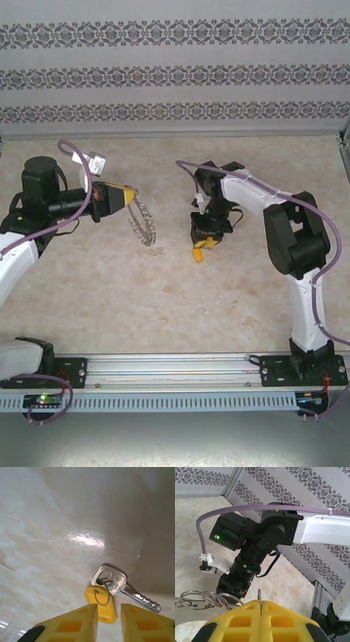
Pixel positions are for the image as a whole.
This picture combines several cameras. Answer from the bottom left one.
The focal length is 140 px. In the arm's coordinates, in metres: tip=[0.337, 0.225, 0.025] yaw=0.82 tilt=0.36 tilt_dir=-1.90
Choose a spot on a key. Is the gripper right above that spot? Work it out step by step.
Key: pixel (115, 580)
Spot straight below the gripper: (116, 593)
Error right in the image ~ -0.001 m
Error up in the image ~ 0.011 m
Image right, in the arm's axes = (cos(yaw), sin(yaw)) = (cos(0.82), sin(0.82)) = (0.682, 0.731)
Image up, in the arm's axes = (-sin(yaw), cos(yaw)) = (-0.731, 0.682)
Move = error right * image right + error up * image up = -0.001 * (0.682, 0.731) + 0.011 * (-0.731, 0.682) = (-0.009, 0.007) m
New position = tip + move = (0.337, 0.225) + (-0.009, 0.007) = (0.328, 0.232) m
Length of the move = sqrt((-0.009)**2 + 0.007**2) = 0.011 m
Lined up (within 0.02 m)? 0.011 < 0.02, so yes
